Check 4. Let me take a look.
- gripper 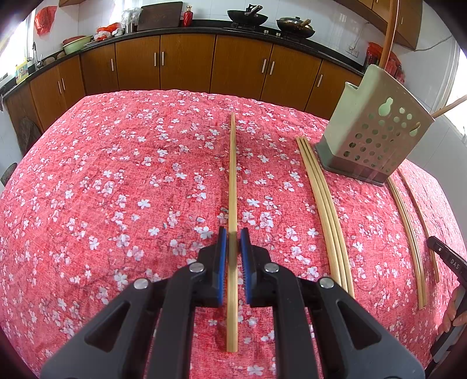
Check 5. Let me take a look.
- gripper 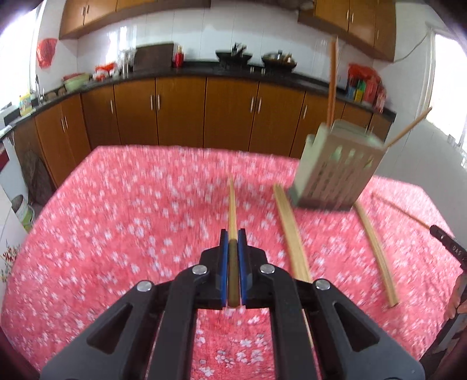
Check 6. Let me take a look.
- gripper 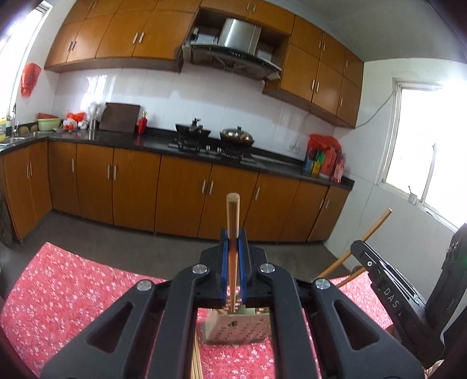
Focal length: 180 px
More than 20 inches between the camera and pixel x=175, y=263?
Yes.
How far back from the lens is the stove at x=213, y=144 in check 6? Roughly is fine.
61 inches.
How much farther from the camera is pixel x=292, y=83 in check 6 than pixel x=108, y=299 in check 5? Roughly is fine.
48 inches.
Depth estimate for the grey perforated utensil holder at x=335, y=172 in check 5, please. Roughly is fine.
9 inches.
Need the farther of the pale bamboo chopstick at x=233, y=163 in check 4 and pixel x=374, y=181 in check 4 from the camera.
Pixel x=374, y=181 in check 4.
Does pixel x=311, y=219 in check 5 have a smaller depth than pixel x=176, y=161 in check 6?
Yes.
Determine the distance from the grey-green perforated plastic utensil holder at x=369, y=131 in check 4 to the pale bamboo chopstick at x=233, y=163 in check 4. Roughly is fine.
6 inches.
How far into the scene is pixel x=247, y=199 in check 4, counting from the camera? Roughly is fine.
6 inches.
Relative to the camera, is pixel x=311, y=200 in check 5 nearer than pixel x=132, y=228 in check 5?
No.
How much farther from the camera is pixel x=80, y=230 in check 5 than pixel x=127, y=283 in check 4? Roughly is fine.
4 inches.
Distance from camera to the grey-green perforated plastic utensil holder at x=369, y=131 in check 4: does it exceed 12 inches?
No.
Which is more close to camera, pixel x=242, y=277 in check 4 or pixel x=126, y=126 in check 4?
Pixel x=242, y=277 in check 4.
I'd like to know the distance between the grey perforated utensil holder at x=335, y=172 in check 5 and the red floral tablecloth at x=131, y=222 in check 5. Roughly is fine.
12 inches.
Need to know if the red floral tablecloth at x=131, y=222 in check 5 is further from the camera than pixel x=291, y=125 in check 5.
No.
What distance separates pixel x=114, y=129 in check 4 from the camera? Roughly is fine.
8 inches.
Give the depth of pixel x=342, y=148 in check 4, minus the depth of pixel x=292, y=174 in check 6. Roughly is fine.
-51 inches.
